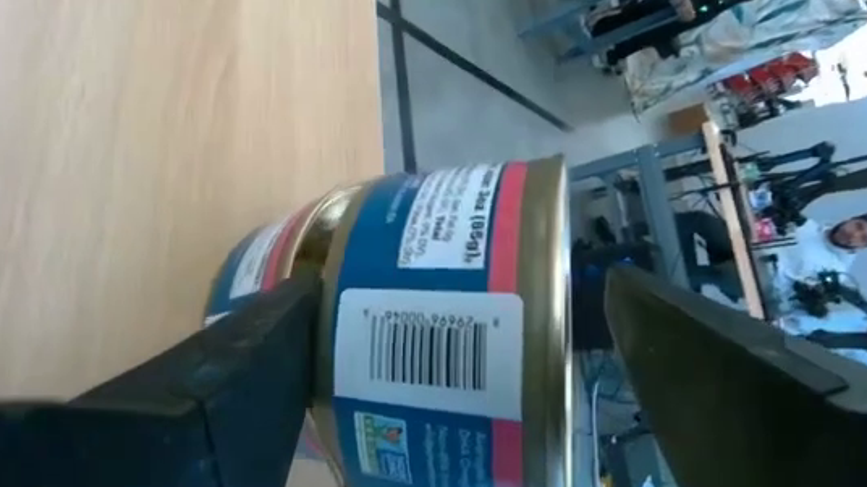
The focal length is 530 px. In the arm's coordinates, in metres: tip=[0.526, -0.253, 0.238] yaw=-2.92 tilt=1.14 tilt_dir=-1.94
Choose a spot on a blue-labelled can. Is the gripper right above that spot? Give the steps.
Blue-labelled can: pixel (434, 322)
Going straight down, the gripper lands at: (215, 356)
Error right in the picture ≈ -0.016 m, ignoring height (the point only appears right of the landing spot because of the viewpoint)
Error up in the picture ≈ -0.010 m, ignoring height (the point only appears above the landing spot because of the viewpoint)
Picture right, in the arm's axes = (cos(yaw), sin(yaw)) = (cos(-2.92), sin(-2.92)) = (-0.976, -0.220)
Picture up, in the arm's axes = (-sin(yaw), cos(yaw)) = (0.220, -0.976)
Move = error right × picture right + error up × picture up = -0.016 × (-0.976, -0.220) + (-0.010) × (0.220, -0.976) = (0.013, 0.013) m
New position = tip + move = (0.526, -0.253) + (0.013, 0.013) = (0.539, -0.240) m
Distance to move = √(0.013² + 0.013²) = 0.018 m
Lined up (within 0.02 m)? 0.018 < 0.02, so yes
